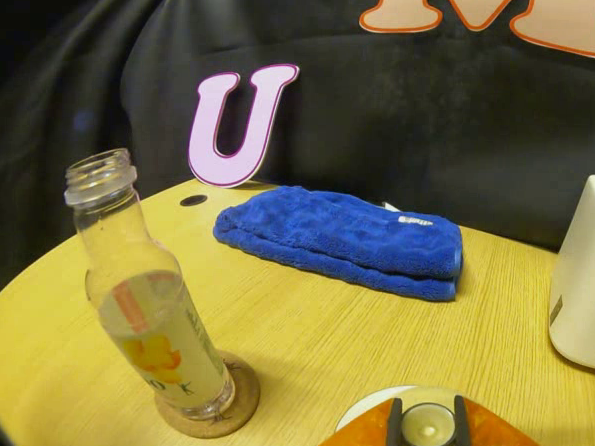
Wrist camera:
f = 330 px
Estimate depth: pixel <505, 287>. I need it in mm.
Looking through the camera, pixel <505, 287> is about 314 millimeters away.
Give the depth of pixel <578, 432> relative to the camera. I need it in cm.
From the lens, pixel <578, 432> is about 11.8 centimeters away.
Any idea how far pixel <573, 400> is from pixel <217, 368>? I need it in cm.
Pixel <573, 400> and pixel <217, 368> are 28.3 centimeters apart.
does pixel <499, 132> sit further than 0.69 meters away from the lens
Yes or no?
no
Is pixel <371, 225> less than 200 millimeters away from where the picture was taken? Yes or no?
no
